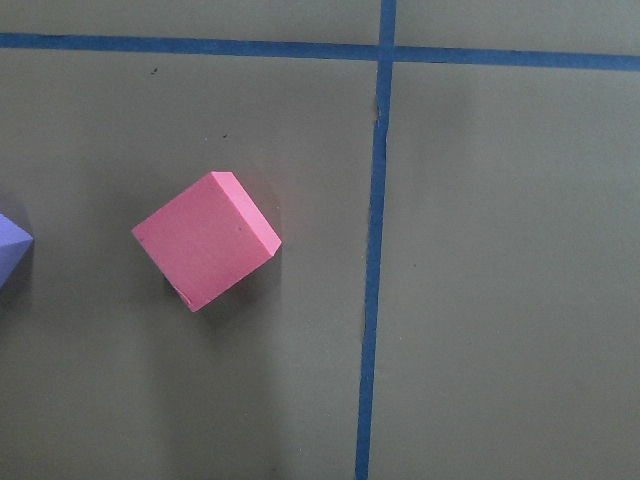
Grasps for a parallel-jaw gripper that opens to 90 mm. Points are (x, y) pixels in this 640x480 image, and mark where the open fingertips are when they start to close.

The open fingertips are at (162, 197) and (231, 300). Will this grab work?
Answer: Yes

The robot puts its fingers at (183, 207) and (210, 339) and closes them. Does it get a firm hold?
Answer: No

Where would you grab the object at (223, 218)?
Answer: [[198, 170], [221, 304]]

